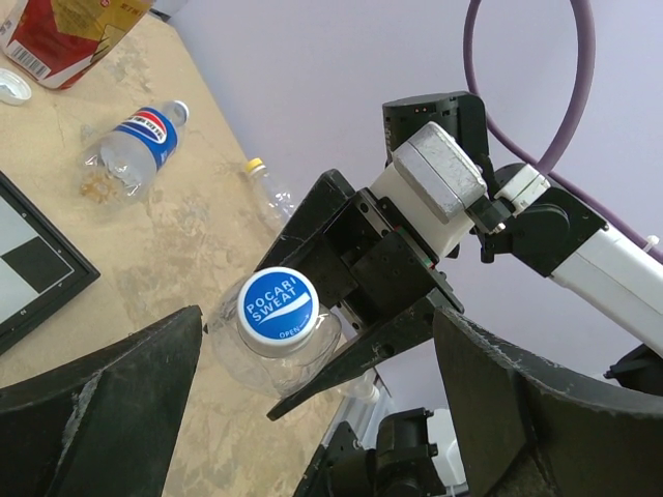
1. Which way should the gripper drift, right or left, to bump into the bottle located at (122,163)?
left
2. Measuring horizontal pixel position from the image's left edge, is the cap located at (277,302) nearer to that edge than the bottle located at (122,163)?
no
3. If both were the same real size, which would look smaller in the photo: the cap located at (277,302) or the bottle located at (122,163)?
the bottle
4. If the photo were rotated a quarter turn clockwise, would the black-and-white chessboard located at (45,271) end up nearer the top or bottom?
top
